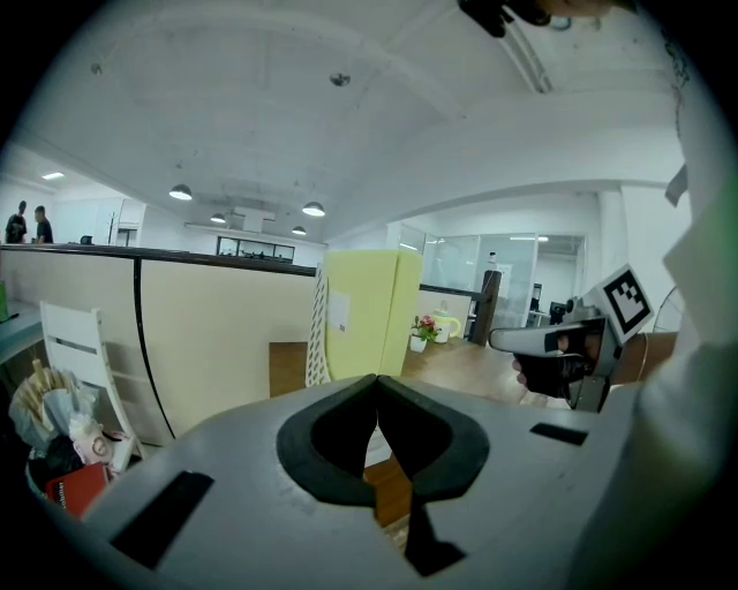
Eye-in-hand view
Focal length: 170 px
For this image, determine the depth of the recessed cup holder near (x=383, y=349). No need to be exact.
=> I can't tell, because I don't see any recessed cup holder.
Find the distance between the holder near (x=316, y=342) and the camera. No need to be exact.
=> 32cm
